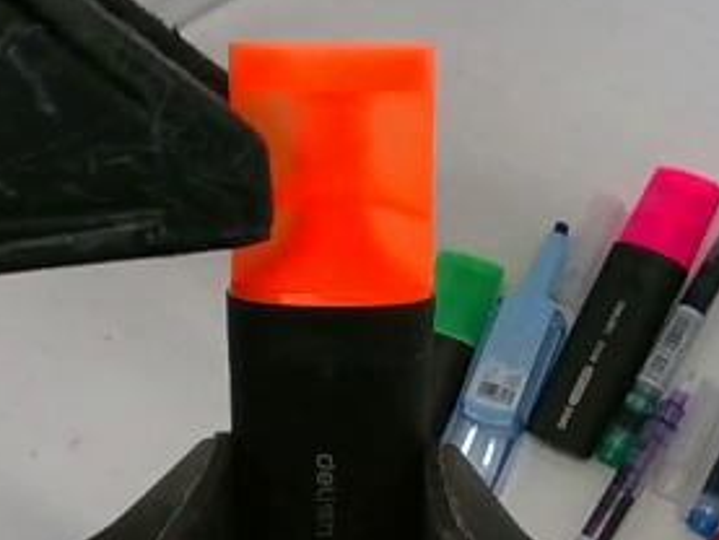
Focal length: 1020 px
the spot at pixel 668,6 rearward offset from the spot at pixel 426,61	26.9 cm
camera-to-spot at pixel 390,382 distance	13.4 cm
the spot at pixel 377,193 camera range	12.9 cm
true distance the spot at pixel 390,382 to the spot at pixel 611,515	20.8 cm
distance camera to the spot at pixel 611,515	31.7 cm
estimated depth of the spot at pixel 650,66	39.1 cm
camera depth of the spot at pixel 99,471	39.6 cm
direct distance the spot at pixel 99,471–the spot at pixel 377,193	30.0 cm
